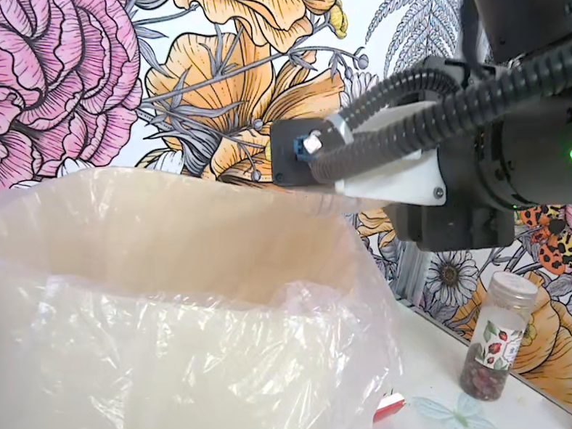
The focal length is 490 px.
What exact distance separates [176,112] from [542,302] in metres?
0.62

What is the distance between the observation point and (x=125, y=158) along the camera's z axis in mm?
594

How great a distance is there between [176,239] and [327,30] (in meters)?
0.39

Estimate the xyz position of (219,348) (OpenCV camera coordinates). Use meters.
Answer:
(-0.028, 0.058, 0.232)

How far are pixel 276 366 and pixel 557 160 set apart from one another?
151mm

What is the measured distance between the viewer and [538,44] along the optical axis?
176 millimetres

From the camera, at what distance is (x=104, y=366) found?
233 mm

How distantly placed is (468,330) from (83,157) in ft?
2.24

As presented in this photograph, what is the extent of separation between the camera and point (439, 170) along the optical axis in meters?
0.26

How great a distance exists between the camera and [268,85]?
0.67 meters

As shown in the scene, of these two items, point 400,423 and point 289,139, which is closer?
point 289,139

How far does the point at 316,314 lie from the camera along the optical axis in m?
0.24

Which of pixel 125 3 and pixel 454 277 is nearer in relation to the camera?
pixel 125 3

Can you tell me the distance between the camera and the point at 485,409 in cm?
62.3

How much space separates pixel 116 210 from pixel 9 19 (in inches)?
8.08

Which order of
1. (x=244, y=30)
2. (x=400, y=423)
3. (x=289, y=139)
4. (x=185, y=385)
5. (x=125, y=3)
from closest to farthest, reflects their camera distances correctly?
1. (x=185, y=385)
2. (x=289, y=139)
3. (x=125, y=3)
4. (x=400, y=423)
5. (x=244, y=30)

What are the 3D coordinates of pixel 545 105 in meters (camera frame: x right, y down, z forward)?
(0.111, -0.044, 0.195)

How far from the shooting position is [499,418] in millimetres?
608

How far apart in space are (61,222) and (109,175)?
67 mm

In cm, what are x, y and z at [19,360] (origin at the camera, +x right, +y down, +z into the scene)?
(-11.2, 6.1, 23.7)

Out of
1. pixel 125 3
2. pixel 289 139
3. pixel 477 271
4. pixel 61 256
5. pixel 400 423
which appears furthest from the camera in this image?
pixel 477 271

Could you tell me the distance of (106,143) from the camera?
57.7cm

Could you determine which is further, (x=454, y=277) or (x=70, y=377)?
(x=454, y=277)
